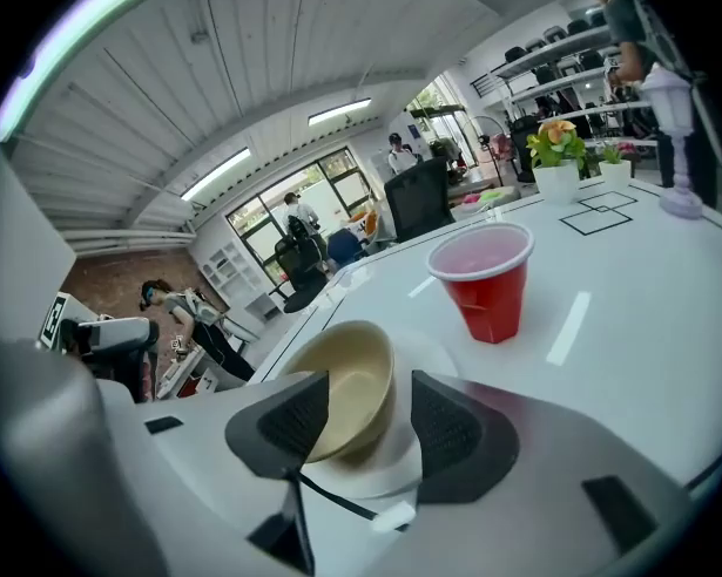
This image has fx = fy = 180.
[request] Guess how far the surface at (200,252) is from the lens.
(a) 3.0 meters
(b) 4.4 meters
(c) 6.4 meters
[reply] (a)
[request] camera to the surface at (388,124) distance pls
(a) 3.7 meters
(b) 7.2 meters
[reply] (a)
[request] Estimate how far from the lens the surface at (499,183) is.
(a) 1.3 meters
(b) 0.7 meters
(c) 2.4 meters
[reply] (c)
